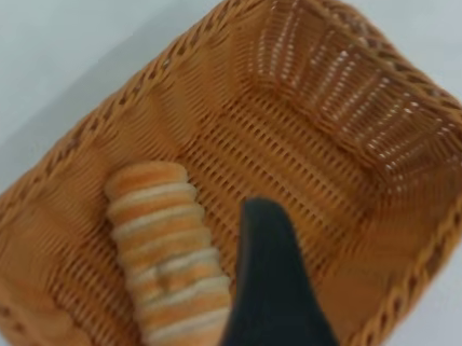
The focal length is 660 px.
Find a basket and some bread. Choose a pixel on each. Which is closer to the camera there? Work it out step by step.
Basket: at (282, 100), depth ≈ 50.7 cm
Bread: at (177, 284), depth ≈ 40.0 cm
Comparison: 40.0 < 50.7
Answer: bread
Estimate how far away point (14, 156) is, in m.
0.494
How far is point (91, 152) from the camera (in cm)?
41.0
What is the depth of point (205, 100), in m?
0.483
